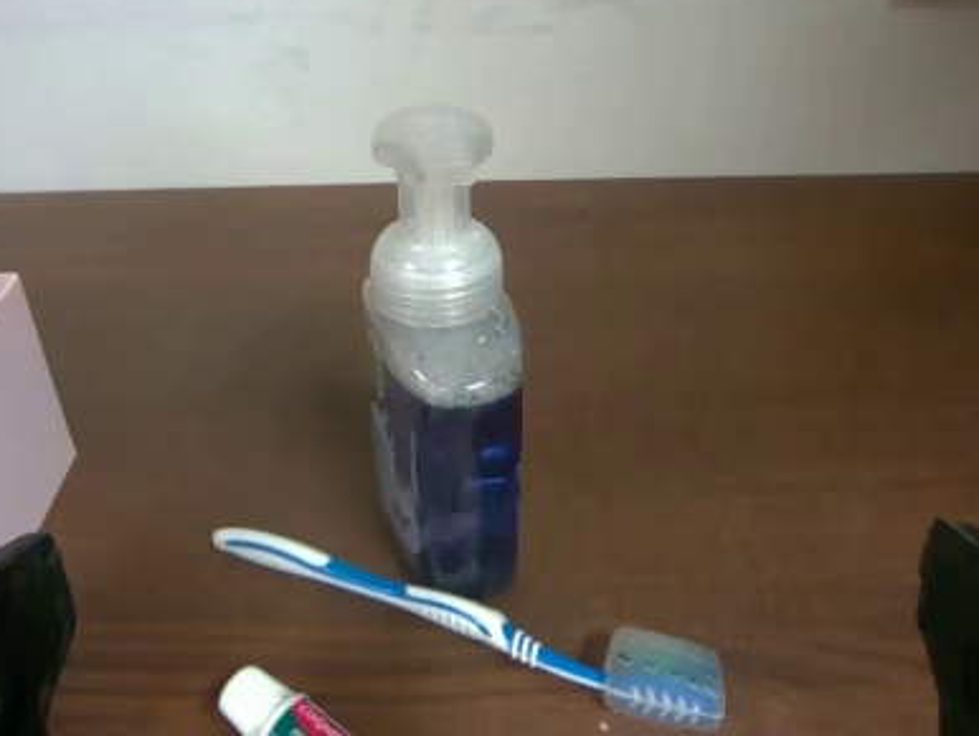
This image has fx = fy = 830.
<question>Advance the TCP 20 cm along its approach direction: would it remain short of the blue toothbrush @ (660, 683)?</question>
<answer>No</answer>
<question>In which lateral direction, left or right, does the blue toothbrush @ (660, 683) sit relative to the gripper? Answer in a sentence.</question>
<answer>I'd say right.</answer>
<question>As viewed from the wrist camera, by how much is the blue toothbrush @ (660, 683) above or below the gripper's line? Tell me briefly.</question>
<answer>Looks like 15 cm down.</answer>
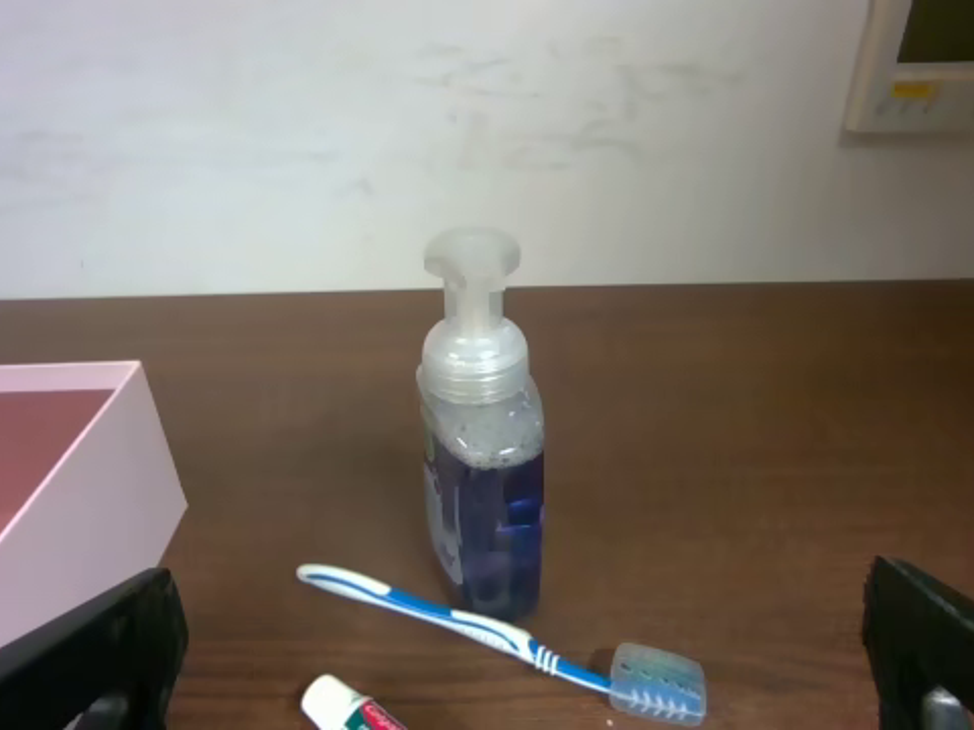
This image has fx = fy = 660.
<question>Advance the TCP 23 cm along its approach direction: would it remain short of the blue toothbrush @ (656, 688)?</question>
<answer>No</answer>
<question>In which lateral direction, left or right, does the blue toothbrush @ (656, 688) sit relative to the gripper? Answer in a sentence.</question>
<answer>I'd say right.</answer>
<question>As viewed from the wrist camera, by how much is the blue toothbrush @ (656, 688) above or below the gripper's line? Tell me briefly.</question>
<answer>Looks like 15 cm down.</answer>
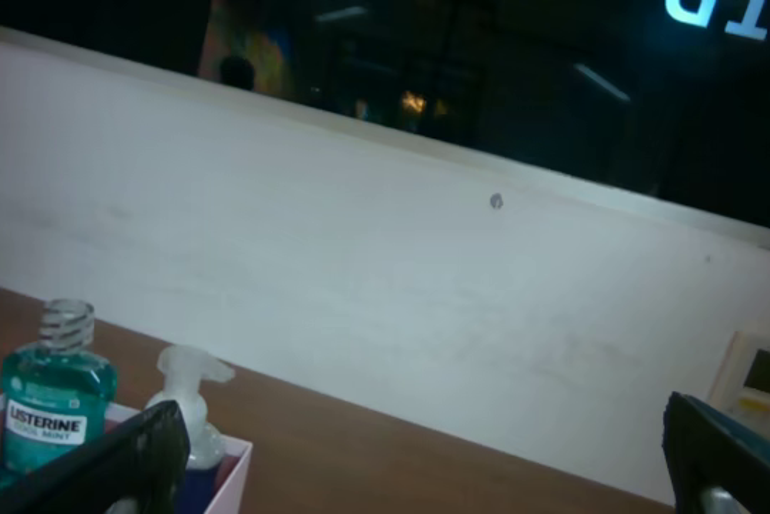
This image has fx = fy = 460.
<question>Advance the TCP 30 cm along its approach direction: would it remain short of the teal mouthwash bottle @ (57, 377)?</question>
<answer>No</answer>
<question>In which lateral direction, left or right, does the teal mouthwash bottle @ (57, 377) sit relative to the gripper? Answer in a sentence.</question>
<answer>I'd say left.</answer>
